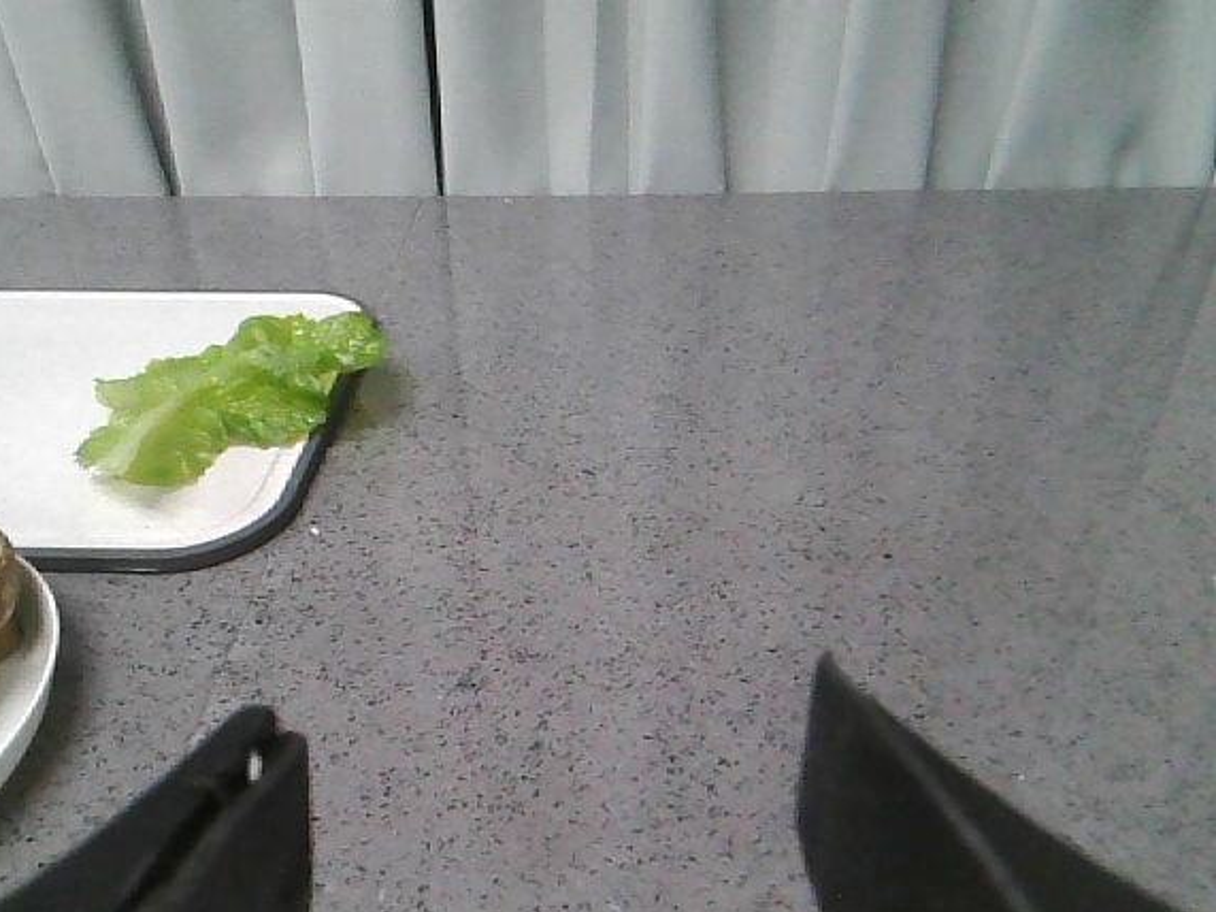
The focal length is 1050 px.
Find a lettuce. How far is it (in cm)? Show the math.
Pixel: (258, 388)
Endpoints: (79, 460), (382, 335)
Size in the image = sqrt((382 - 79)^2 + (460 - 335)^2) = 328 px
Actual size ≈ 14.5 cm
Distance = focal length * actual size / size in the image = 1050 * 14.5 / 328 = 46.4 cm
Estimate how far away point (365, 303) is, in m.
0.61
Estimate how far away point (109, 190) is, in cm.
76.9
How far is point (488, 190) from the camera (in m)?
0.76
